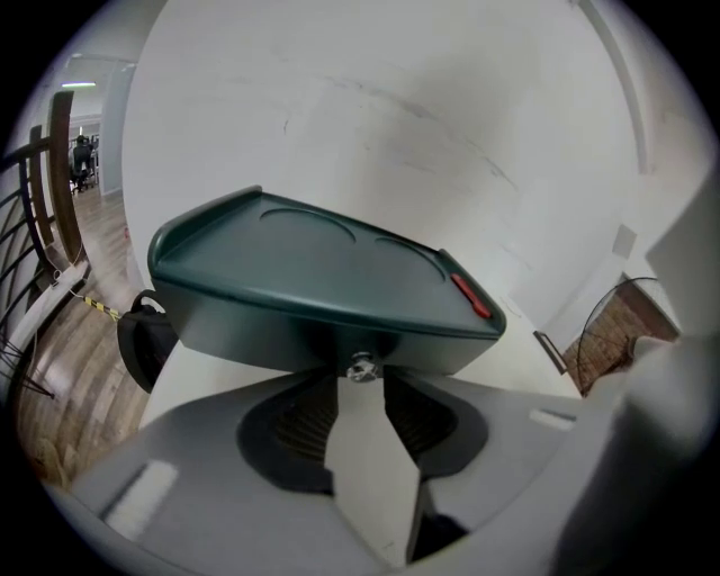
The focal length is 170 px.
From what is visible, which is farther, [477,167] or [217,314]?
[477,167]

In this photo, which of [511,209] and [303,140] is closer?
[303,140]

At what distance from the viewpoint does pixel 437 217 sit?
1.170 ft

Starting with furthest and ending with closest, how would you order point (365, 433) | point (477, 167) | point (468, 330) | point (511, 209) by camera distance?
point (511, 209) > point (477, 167) > point (365, 433) > point (468, 330)

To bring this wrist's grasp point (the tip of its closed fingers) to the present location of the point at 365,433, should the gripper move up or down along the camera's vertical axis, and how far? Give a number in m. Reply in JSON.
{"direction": "down", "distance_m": 0.086}

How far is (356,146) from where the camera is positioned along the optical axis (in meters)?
0.264

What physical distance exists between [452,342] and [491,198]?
0.423 meters

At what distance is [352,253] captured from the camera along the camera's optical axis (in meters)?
0.122

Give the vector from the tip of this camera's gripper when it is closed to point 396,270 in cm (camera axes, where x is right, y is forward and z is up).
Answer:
(1.8, 1.6, 6.6)

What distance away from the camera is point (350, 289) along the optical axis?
0.317ft

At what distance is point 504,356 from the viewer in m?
0.233

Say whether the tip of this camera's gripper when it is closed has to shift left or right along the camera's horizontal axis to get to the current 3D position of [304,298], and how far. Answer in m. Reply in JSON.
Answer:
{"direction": "left", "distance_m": 0.035}

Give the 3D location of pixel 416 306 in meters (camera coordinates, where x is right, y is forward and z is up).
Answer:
(0.035, 0.106, -0.012)

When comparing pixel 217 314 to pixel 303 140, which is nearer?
pixel 217 314

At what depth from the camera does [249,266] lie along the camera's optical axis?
7.9cm

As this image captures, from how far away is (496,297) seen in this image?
45.5 centimetres

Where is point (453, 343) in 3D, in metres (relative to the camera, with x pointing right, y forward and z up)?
(0.065, 0.109, -0.040)

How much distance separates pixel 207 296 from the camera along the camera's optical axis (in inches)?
2.65

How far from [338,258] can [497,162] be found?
457mm

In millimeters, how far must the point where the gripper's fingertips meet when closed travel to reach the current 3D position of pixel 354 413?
79

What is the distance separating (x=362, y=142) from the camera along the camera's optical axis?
25.9 centimetres

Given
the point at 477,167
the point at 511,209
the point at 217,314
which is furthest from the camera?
the point at 511,209

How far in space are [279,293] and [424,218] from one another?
0.370 meters

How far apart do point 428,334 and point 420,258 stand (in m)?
0.082

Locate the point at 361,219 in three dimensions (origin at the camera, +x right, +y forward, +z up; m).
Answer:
(-0.001, 0.350, 0.145)

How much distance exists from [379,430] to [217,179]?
19.90 inches

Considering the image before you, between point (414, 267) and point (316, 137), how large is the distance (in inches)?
12.10
